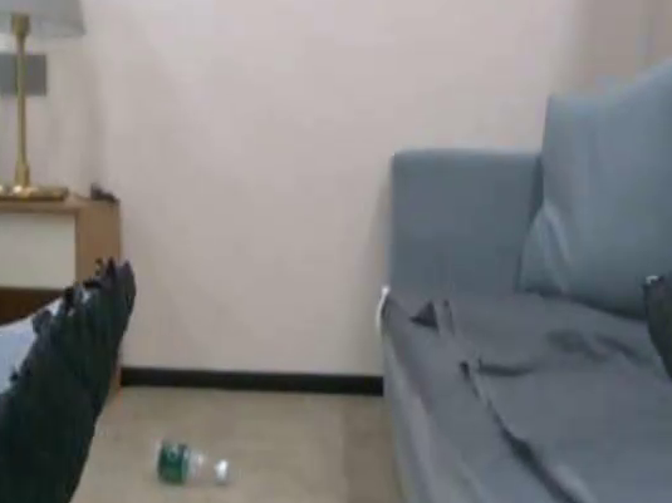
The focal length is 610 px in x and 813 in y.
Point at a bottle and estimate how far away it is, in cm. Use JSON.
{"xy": [181, 465], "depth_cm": 134.5}
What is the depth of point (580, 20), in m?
1.862
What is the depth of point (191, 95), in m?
1.875
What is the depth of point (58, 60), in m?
1.863
